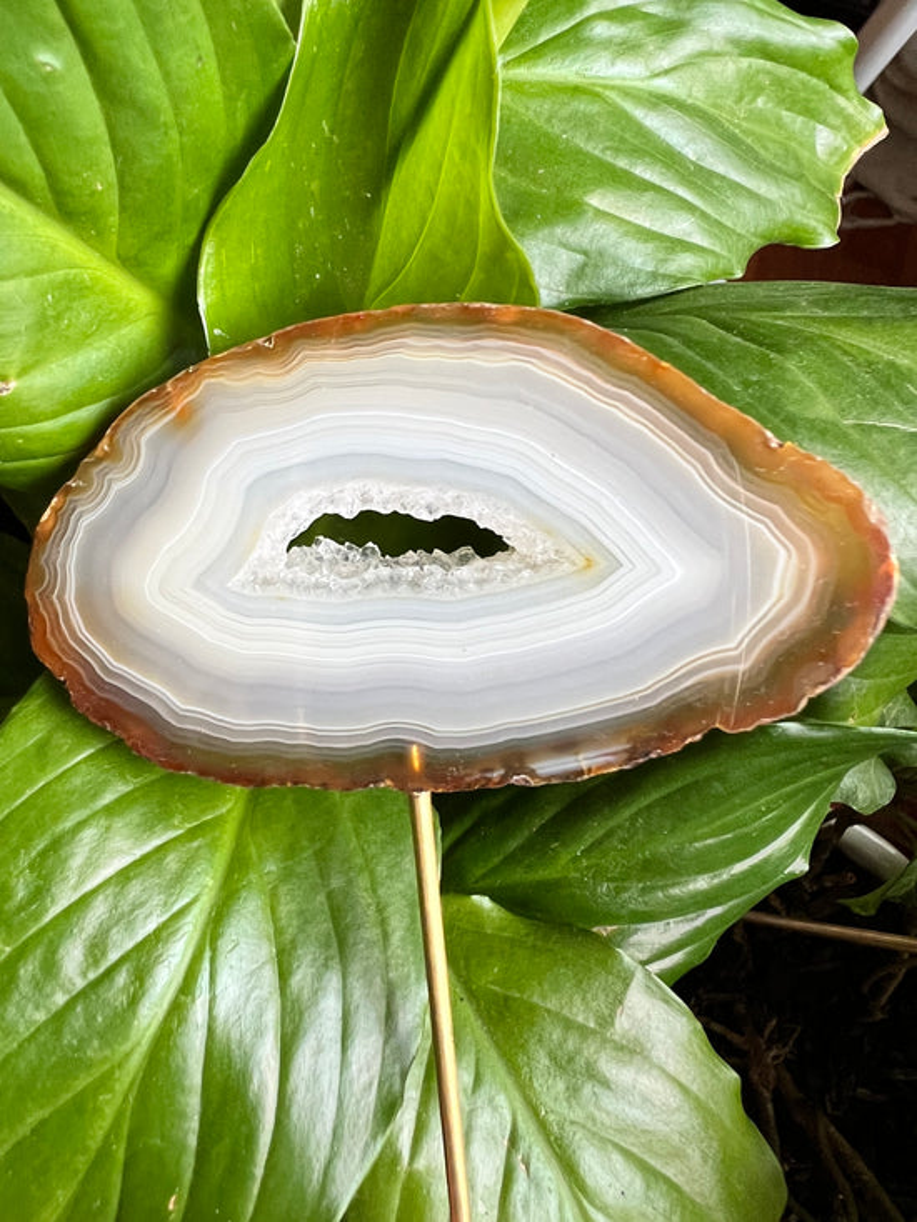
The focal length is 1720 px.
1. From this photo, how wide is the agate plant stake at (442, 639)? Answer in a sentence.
The agate plant stake at (442, 639) is approximately 9.6 cm in width.
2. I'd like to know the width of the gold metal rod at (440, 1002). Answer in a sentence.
Edge to edge, the gold metal rod at (440, 1002) spans 0.2 cm.
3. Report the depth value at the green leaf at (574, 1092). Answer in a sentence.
From where the picture was taken, the green leaf at (574, 1092) is about 21.7 cm away.
